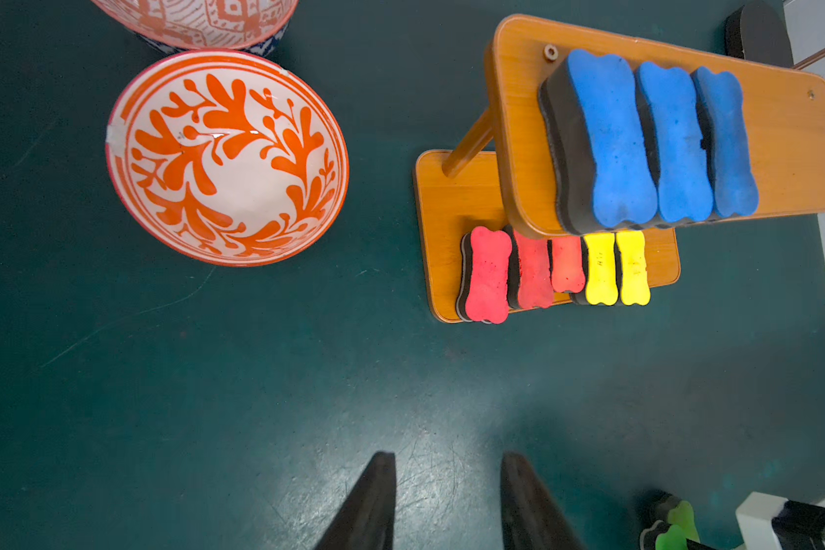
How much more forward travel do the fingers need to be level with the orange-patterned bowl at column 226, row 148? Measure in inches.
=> 6.6 inches
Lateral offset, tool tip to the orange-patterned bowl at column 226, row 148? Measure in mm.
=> left 144 millimetres
